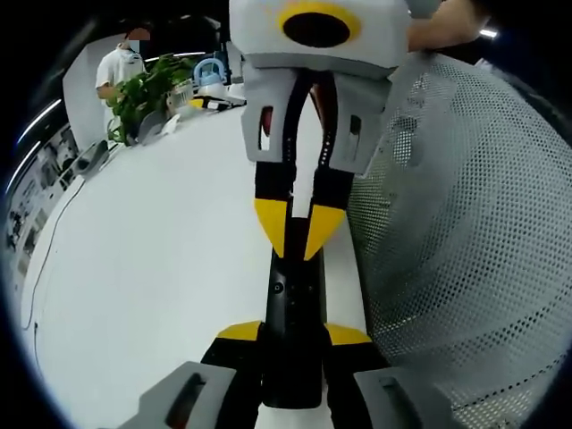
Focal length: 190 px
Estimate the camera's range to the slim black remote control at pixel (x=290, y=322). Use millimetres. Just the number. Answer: 108
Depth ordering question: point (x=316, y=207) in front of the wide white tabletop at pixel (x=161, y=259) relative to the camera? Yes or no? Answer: yes
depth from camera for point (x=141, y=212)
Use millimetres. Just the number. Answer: 198
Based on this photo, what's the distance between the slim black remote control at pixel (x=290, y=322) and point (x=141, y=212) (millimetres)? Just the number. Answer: 246
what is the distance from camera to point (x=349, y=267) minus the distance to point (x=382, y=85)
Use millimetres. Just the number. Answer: 84
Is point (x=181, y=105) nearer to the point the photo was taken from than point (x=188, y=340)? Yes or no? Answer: no
